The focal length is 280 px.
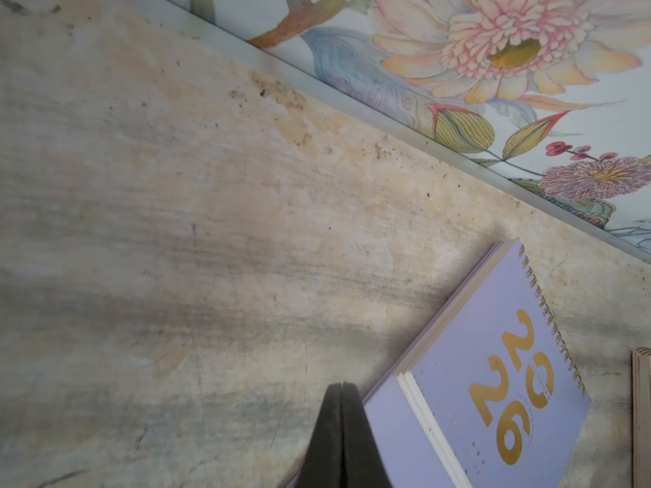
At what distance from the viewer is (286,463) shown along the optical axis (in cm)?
13.4

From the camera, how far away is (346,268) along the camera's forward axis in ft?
0.522

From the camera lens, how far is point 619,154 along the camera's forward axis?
0.207m

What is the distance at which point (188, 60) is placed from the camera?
0.454ft

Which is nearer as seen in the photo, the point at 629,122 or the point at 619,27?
the point at 619,27

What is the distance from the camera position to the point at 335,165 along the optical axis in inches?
6.48

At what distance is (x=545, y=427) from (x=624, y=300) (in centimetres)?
22.2

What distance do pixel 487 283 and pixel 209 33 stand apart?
0.212 m

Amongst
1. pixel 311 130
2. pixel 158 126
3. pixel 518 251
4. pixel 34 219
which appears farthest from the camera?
pixel 518 251

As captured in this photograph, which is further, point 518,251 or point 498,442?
point 518,251

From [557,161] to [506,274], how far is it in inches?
4.56

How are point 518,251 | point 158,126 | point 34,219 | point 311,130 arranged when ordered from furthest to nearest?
point 518,251 → point 311,130 → point 158,126 → point 34,219

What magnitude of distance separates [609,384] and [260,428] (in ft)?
1.117

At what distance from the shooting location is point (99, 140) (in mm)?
121

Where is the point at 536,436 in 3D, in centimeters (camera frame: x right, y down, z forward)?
(14.6, 12.4, 18.7)

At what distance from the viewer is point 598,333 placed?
267 millimetres

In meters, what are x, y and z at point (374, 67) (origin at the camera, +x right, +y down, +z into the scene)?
(0.030, -0.100, 0.170)

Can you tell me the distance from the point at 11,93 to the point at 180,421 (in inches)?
5.19

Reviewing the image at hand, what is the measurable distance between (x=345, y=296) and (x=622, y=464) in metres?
0.337

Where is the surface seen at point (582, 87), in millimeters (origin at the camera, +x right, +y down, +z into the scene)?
(154, -87, 159)

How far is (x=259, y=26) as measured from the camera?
15.8 centimetres

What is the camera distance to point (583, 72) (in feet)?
0.490

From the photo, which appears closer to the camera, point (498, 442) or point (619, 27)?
point (619, 27)
